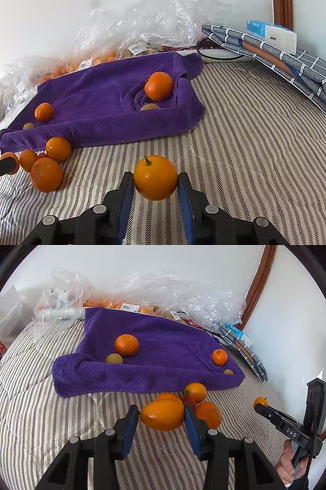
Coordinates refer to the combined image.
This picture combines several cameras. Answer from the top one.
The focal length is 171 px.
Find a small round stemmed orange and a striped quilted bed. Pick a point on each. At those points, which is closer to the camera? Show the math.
Small round stemmed orange: at (156, 178), depth ~ 10.4 cm
Striped quilted bed: at (276, 156), depth ~ 14.5 cm
Depths: 10.4 < 14.5
Answer: small round stemmed orange
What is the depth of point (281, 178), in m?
0.128
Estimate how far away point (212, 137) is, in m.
0.185
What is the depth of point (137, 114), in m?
0.180
